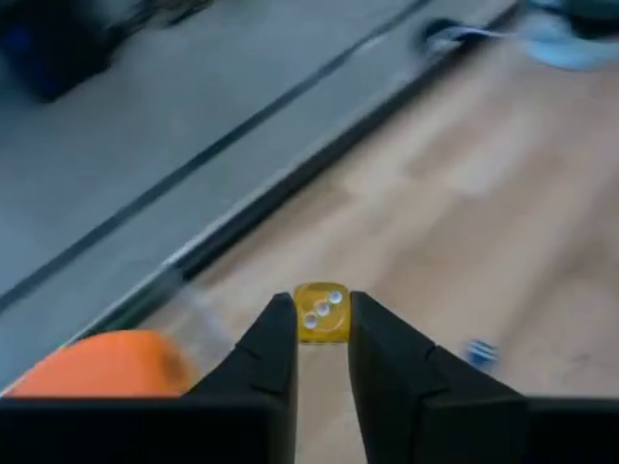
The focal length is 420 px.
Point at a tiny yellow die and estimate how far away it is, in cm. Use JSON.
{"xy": [321, 297], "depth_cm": 10.4}
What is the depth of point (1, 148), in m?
2.192
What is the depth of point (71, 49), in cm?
236.2
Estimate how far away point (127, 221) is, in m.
1.681
